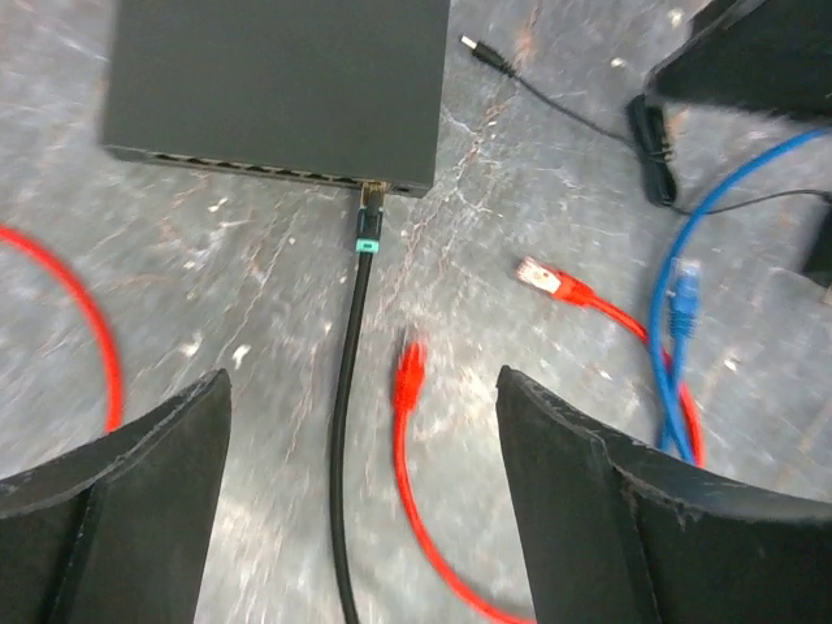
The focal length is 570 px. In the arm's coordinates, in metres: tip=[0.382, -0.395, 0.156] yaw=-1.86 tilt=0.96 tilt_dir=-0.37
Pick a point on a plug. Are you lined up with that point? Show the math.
Plug: pixel (369, 232)
Where the gripper would land, going straight down: (337, 371)
Error right in the image ≈ 0.016 m
Error up in the image ≈ 0.069 m
Image right, in the arm's axes = (cos(yaw), sin(yaw)) = (cos(-1.86), sin(-1.86)) = (-0.285, -0.958)
Image up, in the arm's axes = (-sin(yaw), cos(yaw)) = (0.958, -0.285)
Move = error right × image right + error up × image up = 0.016 × (-0.285, -0.958) + 0.069 × (0.958, -0.285) = (0.062, -0.035) m
New position = tip + move = (0.382, -0.395) + (0.062, -0.035) = (0.444, -0.430) m
Distance to move = √(0.062² + (-0.035)²) = 0.071 m
Lined up (within 0.02 m)? 0.071 ≥ 0.02, so no
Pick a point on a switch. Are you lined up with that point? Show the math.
Switch: pixel (276, 78)
Where the gripper would land, going straight down: (337, 371)
Error right in the image ≈ -0.031 m
Error up in the image ≈ 0.141 m
Image right, in the arm's axes = (cos(yaw), sin(yaw)) = (cos(-1.86), sin(-1.86)) = (-0.285, -0.958)
Image up, in the arm's axes = (-sin(yaw), cos(yaw)) = (0.958, -0.285)
Move = error right × image right + error up × image up = -0.031 × (-0.285, -0.958) + 0.141 × (0.958, -0.285) = (0.144, -0.010) m
New position = tip + move = (0.382, -0.395) + (0.144, -0.010) = (0.526, -0.405) m
Distance to move = √(0.144² + (-0.010)²) = 0.144 m
Lined up (within 0.02 m)? 0.144 ≥ 0.02, so no
